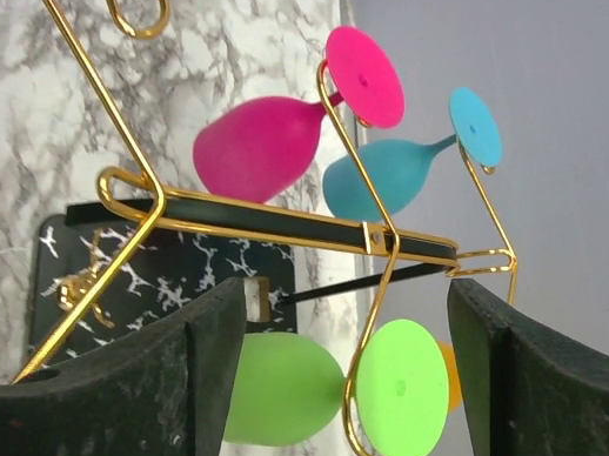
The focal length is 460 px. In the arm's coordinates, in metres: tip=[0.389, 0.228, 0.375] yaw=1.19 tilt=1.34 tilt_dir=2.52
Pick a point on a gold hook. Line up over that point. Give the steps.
Gold hook: pixel (59, 333)
Spot straight below the gripper: (47, 359)
Gap right in the picture ≈ -0.060 m (measured in the arm's xy plane; from this camera angle, the point appears right of the landing spot)
Gap up in the picture ≈ -0.012 m (measured in the arm's xy plane; from this camera angle, the point appears above the landing spot)
Picture right, in the arm's axes = (cos(yaw), sin(yaw)) = (cos(1.19), sin(1.19)) = (0.372, 0.928)
Picture up, in the arm's axes = (-sin(yaw), cos(yaw)) = (-0.928, 0.372)
Move = gap right × picture right + gap up × picture up = -0.060 × (0.372, 0.928) + (-0.012) × (-0.928, 0.372) = (-0.011, -0.060) m
Target = tip + move = (0.389, 0.228) + (-0.011, -0.060) = (0.378, 0.168) m
Distance to move = √((-0.011)² + (-0.060)²) = 0.061 m
Lined up before moving (within 0.02 m)? 0.061 ≥ 0.02, so no
